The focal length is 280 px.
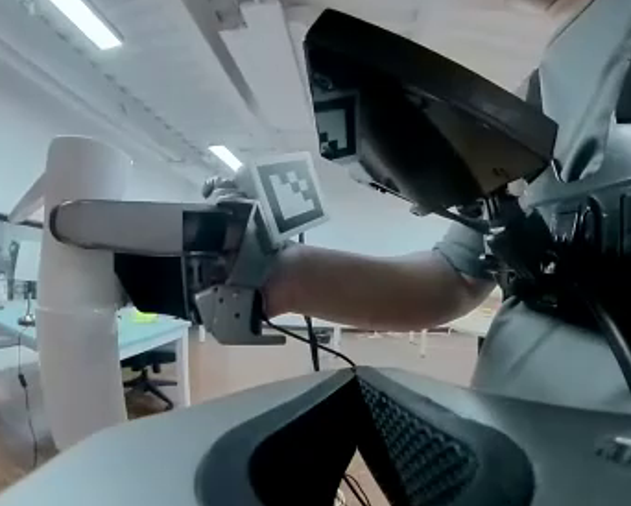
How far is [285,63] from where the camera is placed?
2046mm

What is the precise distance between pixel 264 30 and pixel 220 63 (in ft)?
1.928

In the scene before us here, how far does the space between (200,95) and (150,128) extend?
91.0 cm

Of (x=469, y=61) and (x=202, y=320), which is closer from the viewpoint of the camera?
(x=202, y=320)

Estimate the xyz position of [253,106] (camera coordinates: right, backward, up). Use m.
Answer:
(-0.712, -2.796, 1.576)

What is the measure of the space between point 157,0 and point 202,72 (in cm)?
80.7

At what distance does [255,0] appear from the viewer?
1411 millimetres

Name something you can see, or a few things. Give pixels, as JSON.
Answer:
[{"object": "container", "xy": [83, 327]}]

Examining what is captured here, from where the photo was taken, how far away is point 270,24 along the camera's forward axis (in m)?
1.625

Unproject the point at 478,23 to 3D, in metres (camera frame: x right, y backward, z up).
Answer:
(1.140, -1.400, 1.663)

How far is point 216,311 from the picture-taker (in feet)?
0.760

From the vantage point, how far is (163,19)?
1.559 meters

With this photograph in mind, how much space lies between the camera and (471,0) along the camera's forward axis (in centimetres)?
122.4

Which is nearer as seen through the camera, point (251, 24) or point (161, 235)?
point (161, 235)

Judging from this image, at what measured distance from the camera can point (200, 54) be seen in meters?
1.945

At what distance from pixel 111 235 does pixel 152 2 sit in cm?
232.8

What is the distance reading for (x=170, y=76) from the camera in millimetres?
2232
